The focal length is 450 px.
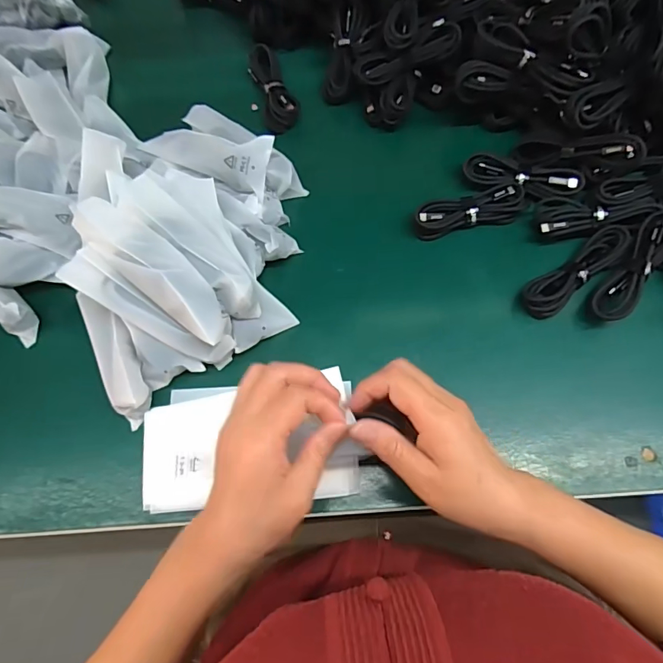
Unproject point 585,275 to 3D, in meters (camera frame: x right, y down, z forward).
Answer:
(0.228, -0.050, 0.405)

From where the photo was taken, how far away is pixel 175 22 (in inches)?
22.72

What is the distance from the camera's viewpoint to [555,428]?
1.243 feet

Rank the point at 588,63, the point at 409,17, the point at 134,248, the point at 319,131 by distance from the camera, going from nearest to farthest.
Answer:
1. the point at 134,248
2. the point at 588,63
3. the point at 409,17
4. the point at 319,131

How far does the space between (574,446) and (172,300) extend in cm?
34.8

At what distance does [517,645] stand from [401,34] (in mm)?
504

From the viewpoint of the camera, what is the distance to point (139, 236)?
0.363 metres

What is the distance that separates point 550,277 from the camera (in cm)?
41.3

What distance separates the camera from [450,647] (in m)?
0.207

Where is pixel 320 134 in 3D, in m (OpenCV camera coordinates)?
(-0.013, -0.225, 0.515)

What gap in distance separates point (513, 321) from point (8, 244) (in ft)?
1.540

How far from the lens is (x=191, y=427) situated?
0.392 meters

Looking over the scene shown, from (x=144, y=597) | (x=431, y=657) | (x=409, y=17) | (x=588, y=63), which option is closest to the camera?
(x=431, y=657)

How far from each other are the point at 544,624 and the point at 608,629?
0.032 meters

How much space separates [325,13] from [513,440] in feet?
1.641

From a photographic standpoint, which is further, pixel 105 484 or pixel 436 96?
pixel 436 96

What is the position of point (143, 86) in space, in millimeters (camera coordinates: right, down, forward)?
(-232, -303, 557)

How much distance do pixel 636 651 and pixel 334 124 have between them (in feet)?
1.683

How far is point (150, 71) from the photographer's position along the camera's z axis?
1.855 feet

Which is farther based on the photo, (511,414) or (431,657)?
(511,414)

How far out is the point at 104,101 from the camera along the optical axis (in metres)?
0.502

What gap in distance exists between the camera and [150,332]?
38.1cm
